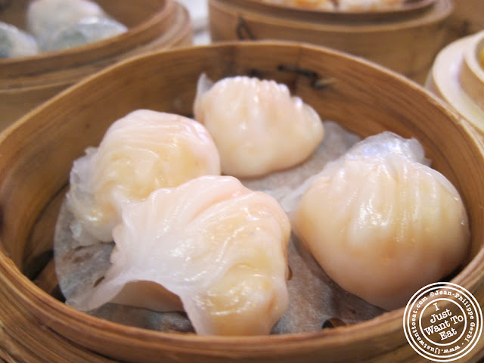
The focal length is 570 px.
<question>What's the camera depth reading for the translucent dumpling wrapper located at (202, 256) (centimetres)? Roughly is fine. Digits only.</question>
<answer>16</answer>
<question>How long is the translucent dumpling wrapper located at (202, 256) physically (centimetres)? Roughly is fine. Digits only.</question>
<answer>6</answer>
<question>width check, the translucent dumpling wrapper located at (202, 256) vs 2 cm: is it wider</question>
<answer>yep</answer>
